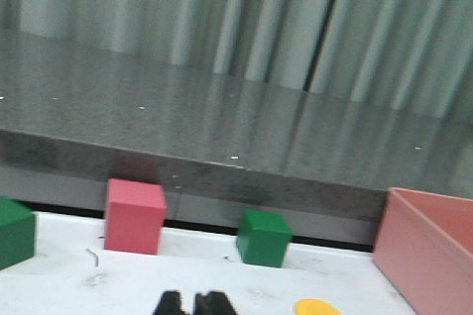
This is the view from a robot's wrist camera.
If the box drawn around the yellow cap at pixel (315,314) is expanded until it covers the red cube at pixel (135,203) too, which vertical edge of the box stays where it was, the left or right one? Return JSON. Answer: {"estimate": "right"}
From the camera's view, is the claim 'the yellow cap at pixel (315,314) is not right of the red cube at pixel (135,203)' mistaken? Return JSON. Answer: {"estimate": "yes"}
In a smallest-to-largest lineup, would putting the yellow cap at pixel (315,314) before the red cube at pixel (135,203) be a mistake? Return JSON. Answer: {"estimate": "no"}
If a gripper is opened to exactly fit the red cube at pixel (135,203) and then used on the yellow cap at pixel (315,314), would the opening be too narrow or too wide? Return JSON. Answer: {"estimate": "too wide"}
